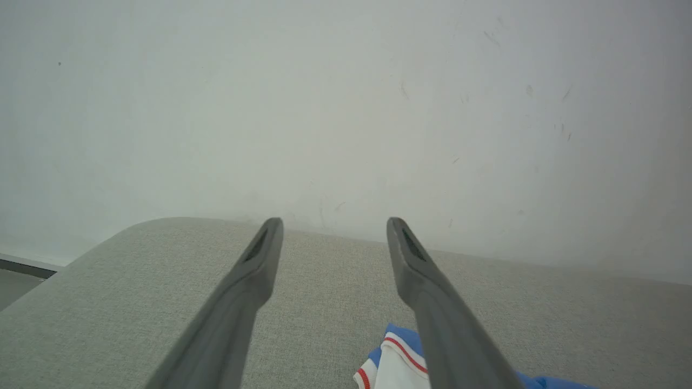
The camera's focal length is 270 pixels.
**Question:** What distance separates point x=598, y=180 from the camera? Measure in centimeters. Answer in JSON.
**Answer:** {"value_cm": 47.6}

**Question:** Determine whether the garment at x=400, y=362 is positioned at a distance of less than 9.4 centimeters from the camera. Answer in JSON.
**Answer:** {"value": false}

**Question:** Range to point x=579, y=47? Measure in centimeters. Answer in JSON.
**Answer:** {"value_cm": 40.1}

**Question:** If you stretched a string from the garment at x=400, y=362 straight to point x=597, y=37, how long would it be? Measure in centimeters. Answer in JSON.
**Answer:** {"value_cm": 54.5}

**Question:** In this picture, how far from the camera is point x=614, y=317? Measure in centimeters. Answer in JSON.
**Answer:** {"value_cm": 30.4}

